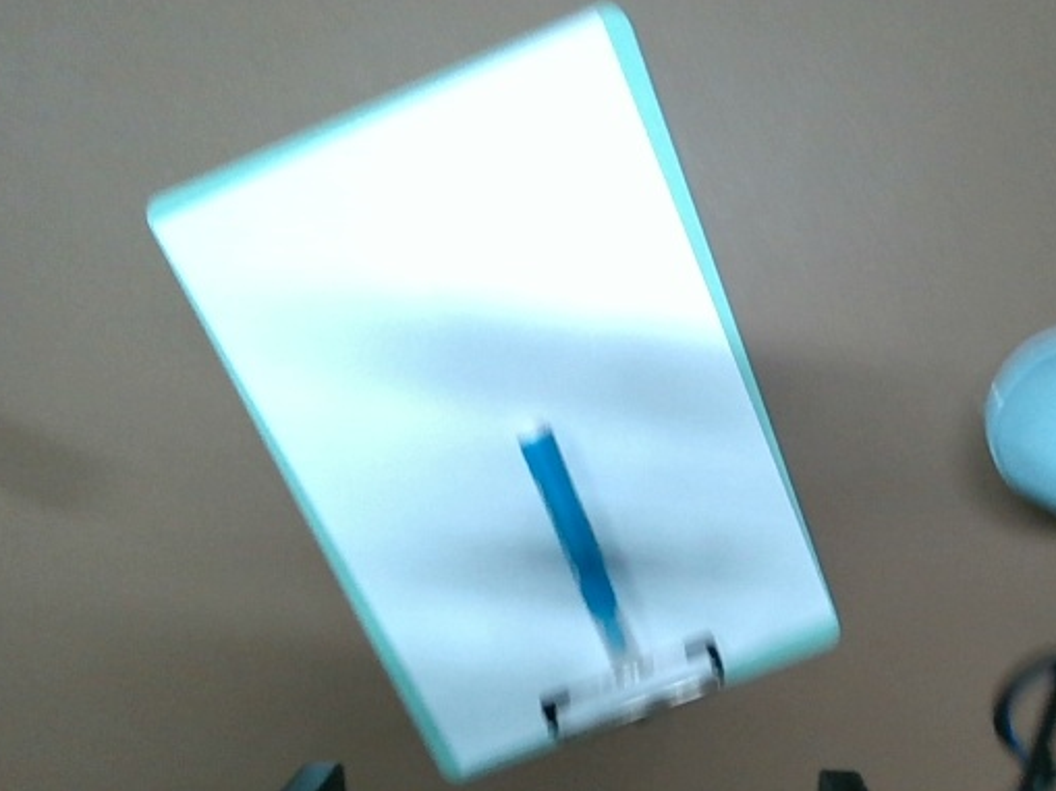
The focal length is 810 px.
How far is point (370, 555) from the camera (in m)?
0.390
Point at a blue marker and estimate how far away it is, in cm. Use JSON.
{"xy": [542, 453], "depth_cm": 37.1}
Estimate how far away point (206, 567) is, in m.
0.391
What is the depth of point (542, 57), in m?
0.334
